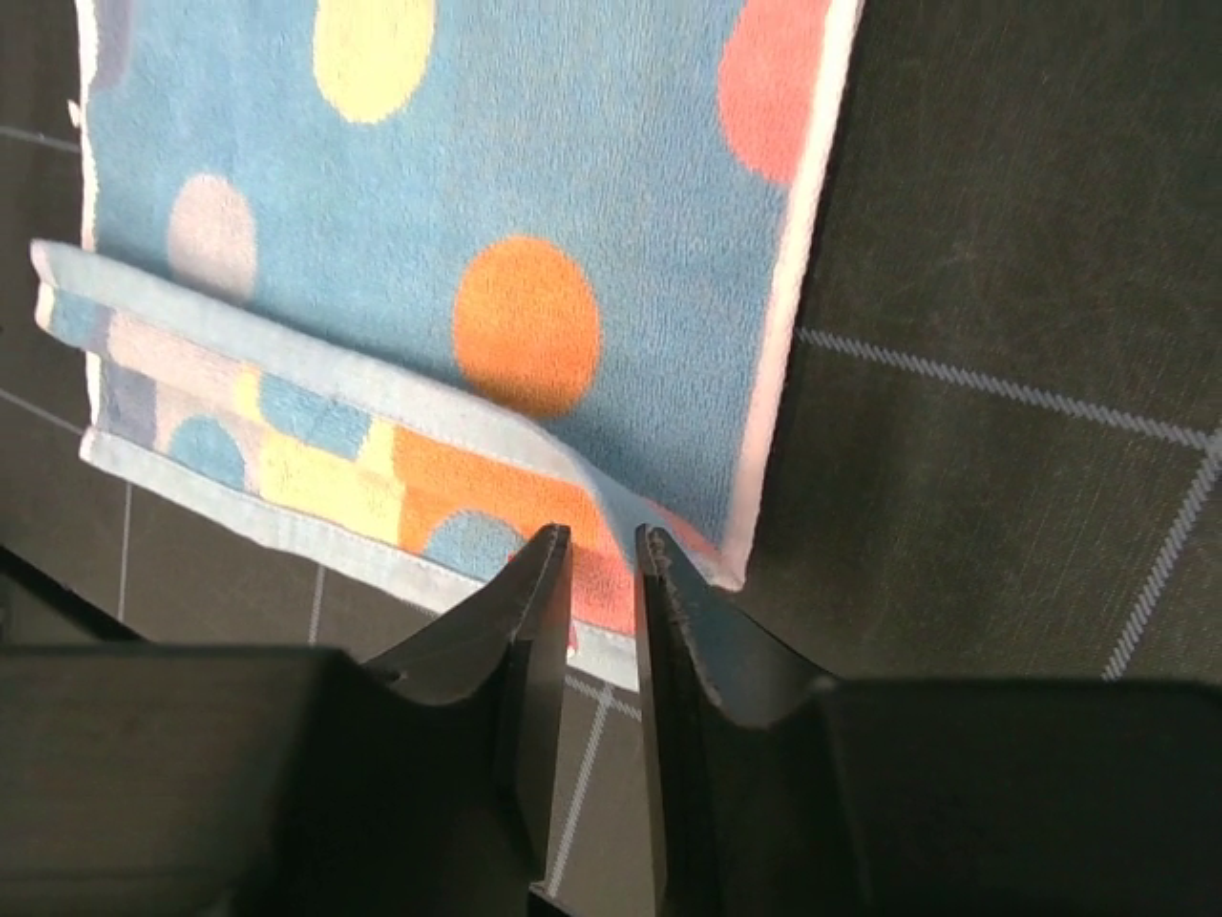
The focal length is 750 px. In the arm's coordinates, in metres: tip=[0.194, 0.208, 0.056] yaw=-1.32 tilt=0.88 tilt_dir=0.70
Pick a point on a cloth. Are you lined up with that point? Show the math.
Cloth: pixel (434, 281)
Going straight down, the gripper lands at: (671, 518)
Gap right in the picture ≈ -0.069 m
Gap up in the picture ≈ 0.059 m
Picture right, in the arm's axes = (cos(yaw), sin(yaw)) = (cos(-1.32), sin(-1.32)) = (0.248, -0.969)
Picture up, in the arm's axes = (-sin(yaw), cos(yaw)) = (0.969, 0.248)
Move = gap right * picture right + gap up * picture up = -0.069 * (0.248, -0.969) + 0.059 * (0.969, 0.248) = (0.040, 0.081) m
Target = tip + move = (0.194, 0.208) + (0.040, 0.081) = (0.234, 0.289) m
Length of the move = sqrt(0.040^2 + 0.081^2) = 0.090 m
Lined up (within 0.02 m)? 0.090 >= 0.02, so no
